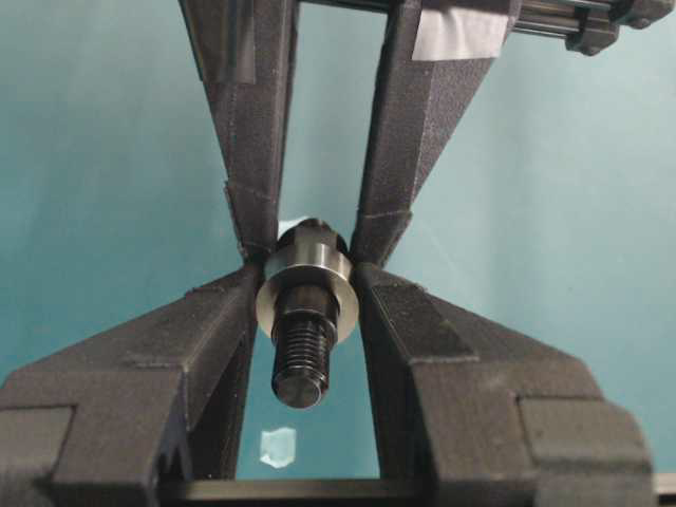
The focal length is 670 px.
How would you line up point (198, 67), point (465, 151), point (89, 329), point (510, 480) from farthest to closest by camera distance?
point (465, 151) → point (89, 329) → point (198, 67) → point (510, 480)

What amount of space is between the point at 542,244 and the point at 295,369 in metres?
0.15

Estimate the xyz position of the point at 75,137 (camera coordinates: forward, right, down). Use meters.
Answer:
(0.250, -0.093, -0.041)

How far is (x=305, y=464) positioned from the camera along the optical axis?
0.667 feet

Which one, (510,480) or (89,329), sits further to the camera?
(89,329)

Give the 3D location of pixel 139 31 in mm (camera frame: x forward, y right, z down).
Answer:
(278, -77, -90)

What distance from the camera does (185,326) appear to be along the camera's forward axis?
10.0 cm

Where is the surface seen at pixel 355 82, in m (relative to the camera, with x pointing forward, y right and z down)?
(0.283, 0.013, -0.070)

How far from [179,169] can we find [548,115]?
0.15 meters

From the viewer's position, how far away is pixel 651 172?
0.28 meters

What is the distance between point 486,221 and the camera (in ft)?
0.83

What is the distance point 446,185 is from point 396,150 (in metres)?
0.12

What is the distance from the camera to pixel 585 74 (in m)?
0.30

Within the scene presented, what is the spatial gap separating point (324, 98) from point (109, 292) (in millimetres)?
119

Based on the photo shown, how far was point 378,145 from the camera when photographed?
0.14m

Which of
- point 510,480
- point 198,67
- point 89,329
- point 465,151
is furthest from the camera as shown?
point 465,151

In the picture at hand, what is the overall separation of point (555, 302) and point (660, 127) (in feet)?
0.36

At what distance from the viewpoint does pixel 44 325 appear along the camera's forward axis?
8.36 inches

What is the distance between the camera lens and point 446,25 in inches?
5.10

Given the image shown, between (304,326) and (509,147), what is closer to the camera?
(304,326)

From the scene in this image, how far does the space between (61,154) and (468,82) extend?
0.549ft

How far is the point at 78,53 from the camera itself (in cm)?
26.9

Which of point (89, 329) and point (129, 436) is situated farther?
point (89, 329)
